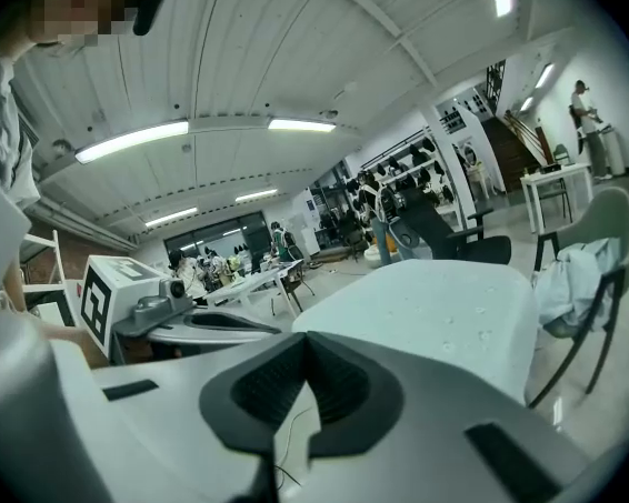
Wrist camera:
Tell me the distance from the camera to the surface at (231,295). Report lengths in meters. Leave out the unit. 1.39
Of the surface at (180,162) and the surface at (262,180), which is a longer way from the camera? surface at (262,180)
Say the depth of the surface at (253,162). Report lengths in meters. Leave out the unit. 3.20
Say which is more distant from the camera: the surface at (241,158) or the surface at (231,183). surface at (231,183)
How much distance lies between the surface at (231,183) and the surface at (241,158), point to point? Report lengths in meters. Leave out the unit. 0.94
